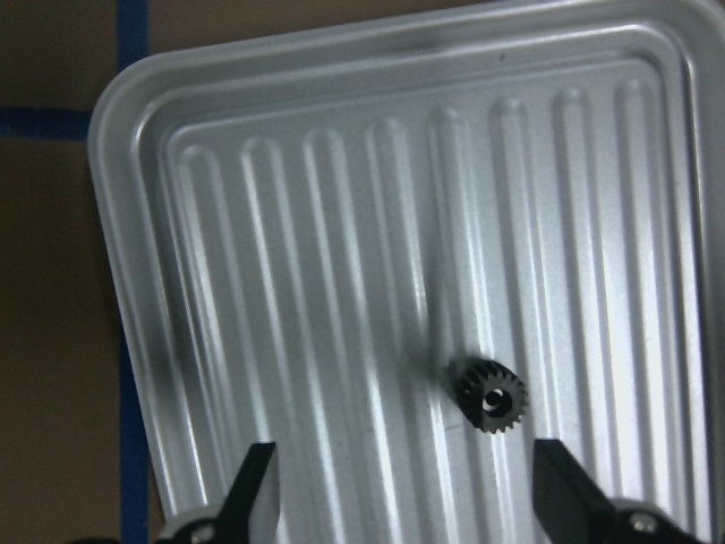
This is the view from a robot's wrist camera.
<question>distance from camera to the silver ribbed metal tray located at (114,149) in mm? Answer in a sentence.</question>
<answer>In this image, the depth of the silver ribbed metal tray located at (114,149) is roughly 166 millimeters.</answer>
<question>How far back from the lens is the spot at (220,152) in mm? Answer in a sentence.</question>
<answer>The spot at (220,152) has a depth from the camera of 172 millimeters.</answer>
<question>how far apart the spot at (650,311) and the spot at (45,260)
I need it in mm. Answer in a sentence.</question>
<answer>A straight line from the spot at (650,311) to the spot at (45,260) would be 207 millimeters long.</answer>
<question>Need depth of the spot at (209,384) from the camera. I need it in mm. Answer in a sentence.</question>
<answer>The spot at (209,384) appears at a camera distance of 182 millimeters.</answer>
